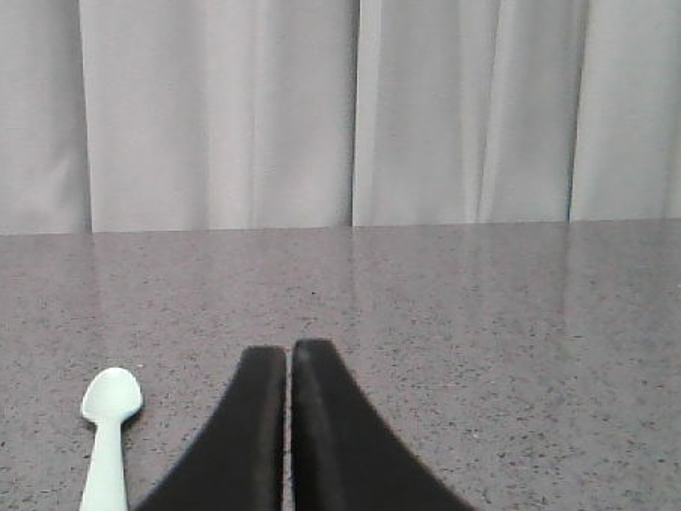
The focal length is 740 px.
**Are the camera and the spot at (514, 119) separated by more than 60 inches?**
No.

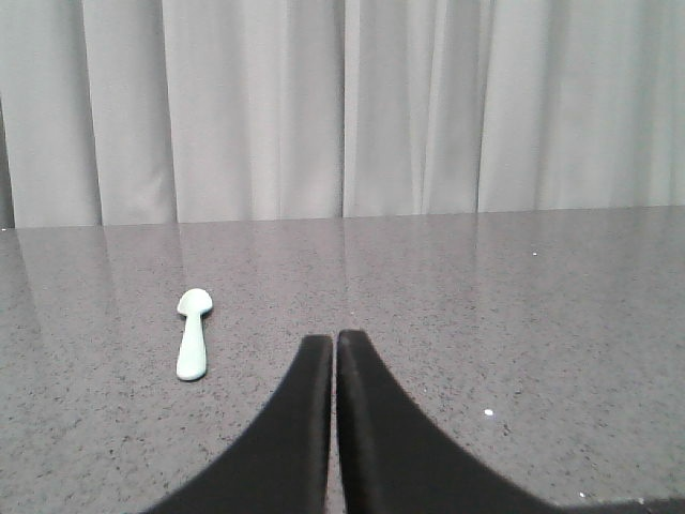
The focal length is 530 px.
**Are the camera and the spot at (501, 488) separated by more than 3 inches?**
No.

